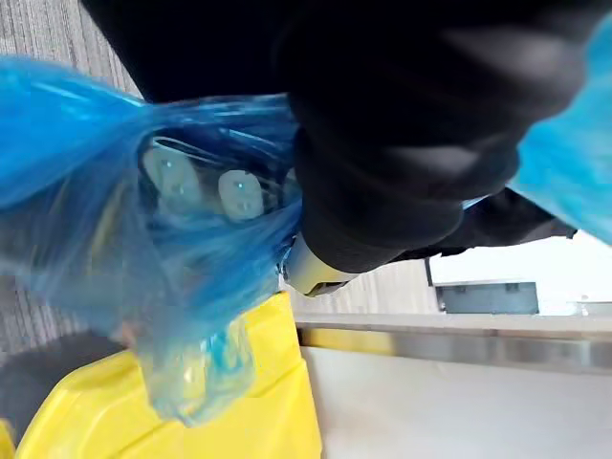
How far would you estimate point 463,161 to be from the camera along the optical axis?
6.8 cm

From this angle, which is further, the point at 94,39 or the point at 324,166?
the point at 94,39

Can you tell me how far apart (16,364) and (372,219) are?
62.8 cm

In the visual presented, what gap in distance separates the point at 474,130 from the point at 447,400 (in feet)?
1.193

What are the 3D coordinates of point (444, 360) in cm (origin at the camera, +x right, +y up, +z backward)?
(15.1, -13.9, -33.2)

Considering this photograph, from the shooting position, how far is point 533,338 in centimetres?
28.3

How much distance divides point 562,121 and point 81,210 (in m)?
0.217

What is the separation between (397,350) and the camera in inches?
14.19

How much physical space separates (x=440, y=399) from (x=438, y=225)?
33.9 cm

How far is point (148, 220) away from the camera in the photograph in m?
0.125

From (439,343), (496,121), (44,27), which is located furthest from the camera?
(44,27)

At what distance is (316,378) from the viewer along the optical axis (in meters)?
0.433

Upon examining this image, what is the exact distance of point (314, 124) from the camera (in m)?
0.069

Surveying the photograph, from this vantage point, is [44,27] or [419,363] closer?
[419,363]

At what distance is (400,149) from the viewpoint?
64 millimetres

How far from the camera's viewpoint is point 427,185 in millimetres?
70

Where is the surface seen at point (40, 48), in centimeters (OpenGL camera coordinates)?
(-49.4, 34.7, -51.6)

